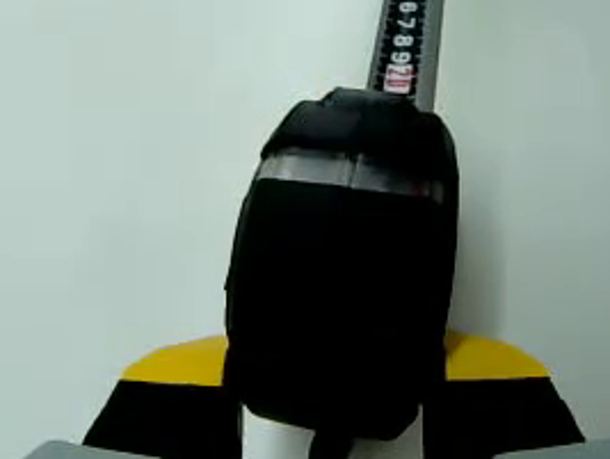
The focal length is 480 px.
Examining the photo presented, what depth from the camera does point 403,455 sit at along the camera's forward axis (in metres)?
0.15

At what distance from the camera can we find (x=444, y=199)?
0.287 ft

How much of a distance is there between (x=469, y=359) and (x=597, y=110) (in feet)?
0.46

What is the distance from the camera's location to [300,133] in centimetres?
9.1

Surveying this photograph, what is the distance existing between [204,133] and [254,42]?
53 mm

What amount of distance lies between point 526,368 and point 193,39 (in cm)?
20.7

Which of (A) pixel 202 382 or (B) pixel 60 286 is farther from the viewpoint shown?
(B) pixel 60 286

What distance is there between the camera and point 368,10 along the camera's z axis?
0.21 meters

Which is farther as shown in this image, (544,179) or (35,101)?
(35,101)

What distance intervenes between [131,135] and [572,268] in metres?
0.19

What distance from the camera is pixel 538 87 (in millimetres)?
186

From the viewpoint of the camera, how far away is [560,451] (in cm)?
6.8

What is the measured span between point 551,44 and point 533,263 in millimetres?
106

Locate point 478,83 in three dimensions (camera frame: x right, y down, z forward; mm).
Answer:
(75, -61, 191)

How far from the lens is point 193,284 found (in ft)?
0.60

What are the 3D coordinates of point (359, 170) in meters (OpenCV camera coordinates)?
(0.010, -0.011, 0.086)

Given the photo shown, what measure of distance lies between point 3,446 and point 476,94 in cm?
26.0

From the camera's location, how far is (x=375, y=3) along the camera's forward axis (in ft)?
0.70

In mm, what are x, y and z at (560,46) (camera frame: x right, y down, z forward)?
(119, -80, 191)

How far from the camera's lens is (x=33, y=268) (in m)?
0.20

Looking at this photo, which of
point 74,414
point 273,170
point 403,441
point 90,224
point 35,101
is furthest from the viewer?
point 35,101

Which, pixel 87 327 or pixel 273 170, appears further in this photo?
pixel 87 327

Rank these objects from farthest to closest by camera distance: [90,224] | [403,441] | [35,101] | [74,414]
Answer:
1. [35,101]
2. [90,224]
3. [74,414]
4. [403,441]
